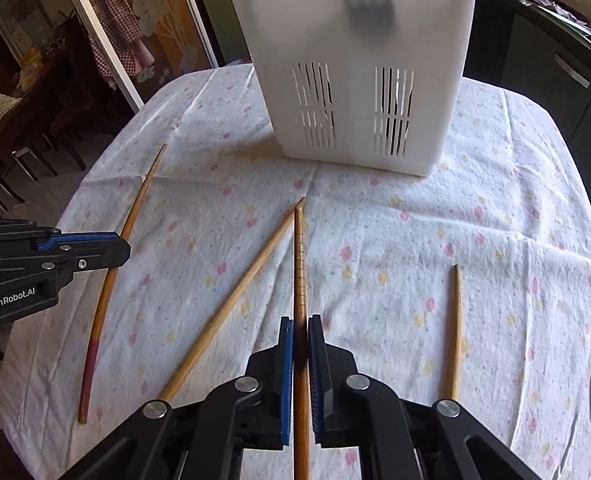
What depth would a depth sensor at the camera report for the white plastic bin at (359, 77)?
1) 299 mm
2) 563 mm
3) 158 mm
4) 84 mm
3
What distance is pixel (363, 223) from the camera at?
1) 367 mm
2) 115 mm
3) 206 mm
3
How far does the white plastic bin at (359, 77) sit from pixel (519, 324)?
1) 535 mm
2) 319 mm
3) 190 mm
3
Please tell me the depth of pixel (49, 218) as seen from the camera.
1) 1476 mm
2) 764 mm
1
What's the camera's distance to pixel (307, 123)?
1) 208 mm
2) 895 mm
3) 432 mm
1
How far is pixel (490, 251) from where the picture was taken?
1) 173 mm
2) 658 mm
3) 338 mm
1
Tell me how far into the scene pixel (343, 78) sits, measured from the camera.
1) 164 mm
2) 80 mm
1
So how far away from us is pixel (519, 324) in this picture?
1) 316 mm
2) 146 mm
2
